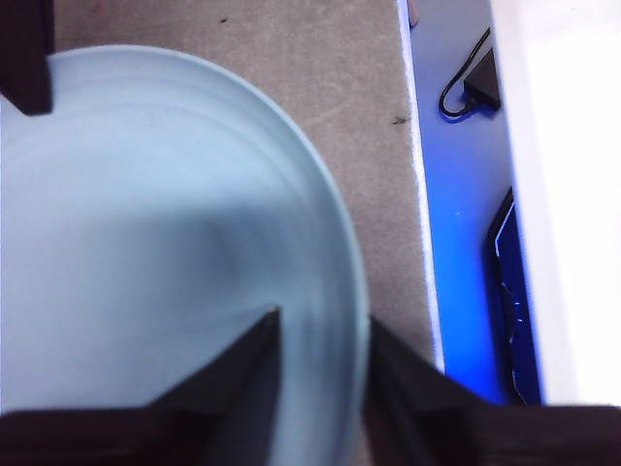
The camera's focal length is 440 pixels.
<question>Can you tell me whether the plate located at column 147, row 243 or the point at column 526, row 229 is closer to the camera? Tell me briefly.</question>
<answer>Should be the plate located at column 147, row 243.</answer>
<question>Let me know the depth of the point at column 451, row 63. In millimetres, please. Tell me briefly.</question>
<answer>Roughly 1001 millimeters.</answer>
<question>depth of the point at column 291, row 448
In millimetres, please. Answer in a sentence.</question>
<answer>It's roughly 128 millimeters from the lens.</answer>
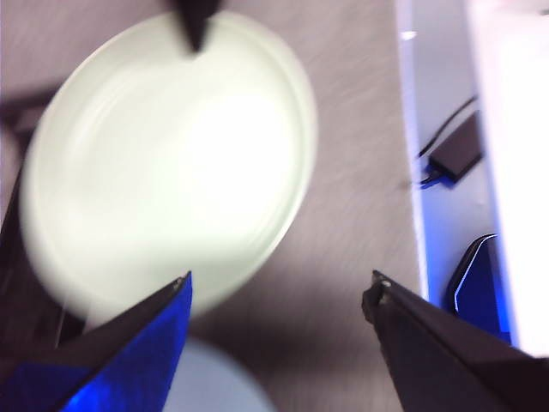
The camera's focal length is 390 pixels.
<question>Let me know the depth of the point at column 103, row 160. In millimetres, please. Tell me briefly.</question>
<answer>Roughly 263 millimeters.</answer>
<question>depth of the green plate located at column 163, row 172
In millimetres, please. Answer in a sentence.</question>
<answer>It's roughly 259 millimeters from the lens.</answer>
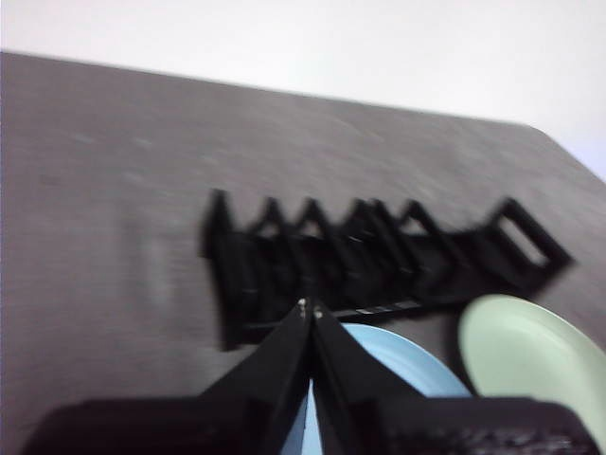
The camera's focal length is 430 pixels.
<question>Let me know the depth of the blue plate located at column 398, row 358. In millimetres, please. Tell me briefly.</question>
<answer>Roughly 394 millimeters.</answer>
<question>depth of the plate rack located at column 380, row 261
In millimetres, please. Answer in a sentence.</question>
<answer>It's roughly 423 millimeters from the lens.</answer>
